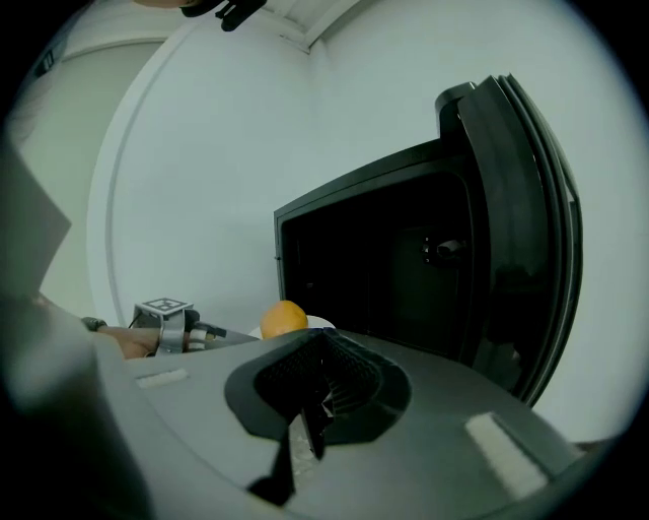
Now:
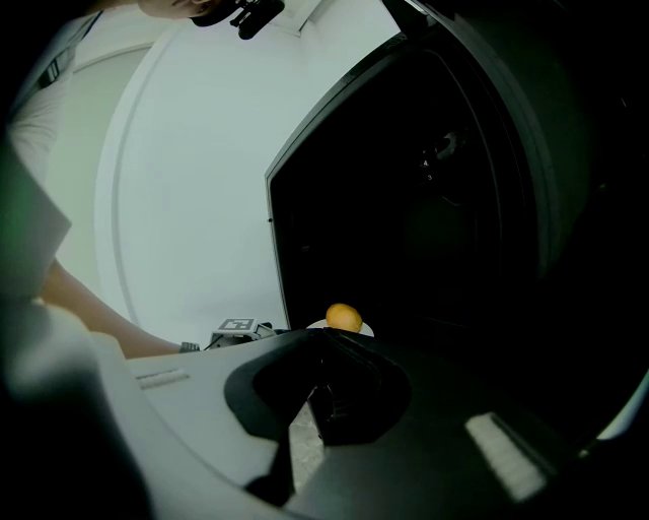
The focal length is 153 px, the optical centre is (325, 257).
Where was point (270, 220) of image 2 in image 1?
[278, 258]
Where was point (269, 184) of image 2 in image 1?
[279, 225]
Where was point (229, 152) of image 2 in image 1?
[232, 173]
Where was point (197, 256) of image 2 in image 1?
[194, 276]
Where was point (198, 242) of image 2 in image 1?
[196, 262]
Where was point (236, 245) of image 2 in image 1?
[234, 267]
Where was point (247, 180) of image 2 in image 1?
[248, 203]
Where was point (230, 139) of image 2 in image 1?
[234, 159]
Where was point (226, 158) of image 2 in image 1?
[229, 179]
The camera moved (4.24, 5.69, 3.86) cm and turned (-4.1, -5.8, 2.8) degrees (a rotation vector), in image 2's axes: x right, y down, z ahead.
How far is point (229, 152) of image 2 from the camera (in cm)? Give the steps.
In image 1: (232, 173)
Lens distortion: too large to triangulate
Estimated depth ~ 45.0 cm
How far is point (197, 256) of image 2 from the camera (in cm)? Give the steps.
In image 1: (194, 276)
Lens distortion: too large to triangulate
Estimated depth ~ 42.8 cm
